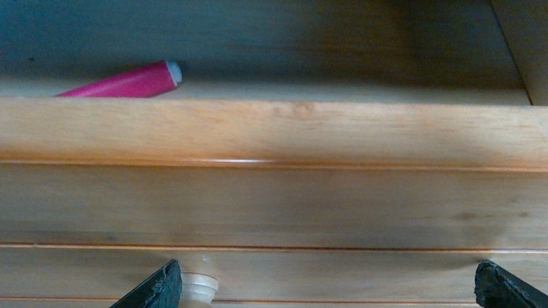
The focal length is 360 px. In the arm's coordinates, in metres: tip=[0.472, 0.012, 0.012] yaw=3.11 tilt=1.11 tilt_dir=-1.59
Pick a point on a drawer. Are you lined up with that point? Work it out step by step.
Drawer: pixel (293, 192)
Where the gripper would land if it went straight down: (321, 269)
Error right in the picture ≈ -0.007 m
Error up in the picture ≈ 0.000 m
Picture right, in the arm's axes = (cos(yaw), sin(yaw)) = (cos(3.11), sin(3.11)) = (-1.000, 0.032)
Picture up, in the arm's axes = (-sin(yaw), cos(yaw)) = (-0.032, -1.000)
Move = error right × picture right + error up × picture up = -0.007 × (-1.000, 0.032) + 0.000 × (-0.032, -1.000) = (0.007, 0.000) m
Target = tip + move = (0.472, 0.012) + (0.007, 0.000) = (0.479, 0.012) m
Distance to move = √(0.007² + 0.000²) = 0.007 m
Lined up (within 0.02 m)? 0.007 < 0.02, so yes
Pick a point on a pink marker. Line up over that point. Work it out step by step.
Pink marker: pixel (124, 81)
Where the gripper would land if it went straight down: (321, 269)
Error right in the picture ≈ -0.100 m
Error up in the picture ≈ 0.118 m
Picture right, in the arm's axes = (cos(yaw), sin(yaw)) = (cos(3.11), sin(3.11)) = (-1.000, 0.032)
Picture up, in the arm's axes = (-sin(yaw), cos(yaw)) = (-0.032, -1.000)
Move = error right × picture right + error up × picture up = -0.100 × (-1.000, 0.032) + 0.118 × (-0.032, -1.000) = (0.096, -0.121) m
Target = tip + move = (0.472, 0.012) + (0.096, -0.121) = (0.568, -0.109) m
Distance to move = √(0.096² + (-0.121)²) = 0.154 m
Already lined up (within 0.02 m)? 0.154 ≥ 0.02, so no
